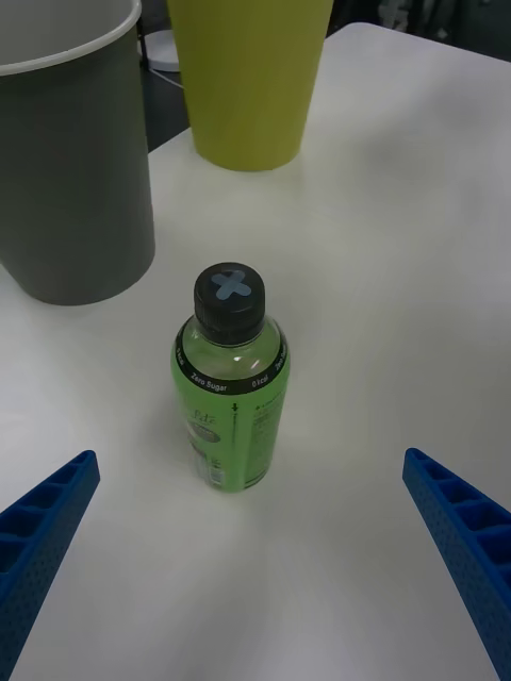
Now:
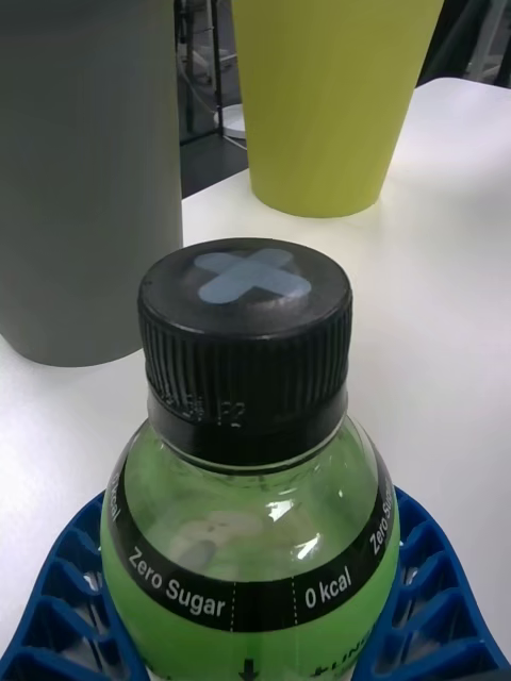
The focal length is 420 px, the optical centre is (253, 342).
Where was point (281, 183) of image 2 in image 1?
[220, 143]
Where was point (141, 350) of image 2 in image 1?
[130, 286]
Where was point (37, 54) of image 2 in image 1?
[65, 97]
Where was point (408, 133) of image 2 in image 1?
[323, 84]
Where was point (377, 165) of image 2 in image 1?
[294, 124]
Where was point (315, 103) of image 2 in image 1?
[241, 81]
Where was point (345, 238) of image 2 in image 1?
[274, 187]
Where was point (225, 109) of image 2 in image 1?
[147, 37]
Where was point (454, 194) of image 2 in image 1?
[358, 142]
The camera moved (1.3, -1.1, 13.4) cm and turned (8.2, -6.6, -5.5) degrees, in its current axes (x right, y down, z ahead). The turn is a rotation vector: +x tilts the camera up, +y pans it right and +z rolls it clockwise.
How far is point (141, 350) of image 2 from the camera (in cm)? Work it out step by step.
Same point in image 1: (130, 286)
Lens distortion: small
Without the rotation = (130, 286) rotated by (-8.2, 6.6, 5.5) degrees = (185, 338)
Parallax in x = 185 - 141 = 44 px
Pixels from centre = 185 - 253 = -68 px
Depth = (focal length * move right - pixels from centre * move ahead) / parallax = (420 * 1.3 - (-68) * 13.4) / 44 = (546 - (-911.2)) / 44 = 1457.2 / 44 = 33.1 cm
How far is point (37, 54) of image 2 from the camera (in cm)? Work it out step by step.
Same point in image 1: (65, 97)
Lens distortion: small
Without the rotation = (65, 97) rotated by (-8.2, 6.6, 5.5) degrees = (150, 167)
Parallax in x = 150 - 37 = 113 px
Pixels from centre = 150 - 253 = -103 px
Depth = (focal length * move right - pixels from centre * move ahead) / parallax = (420 * 1.3 - (-103) * 13.4) / 113 = (546 - (-1380.2)) / 113 = 1926.2 / 113 = 17.0 cm
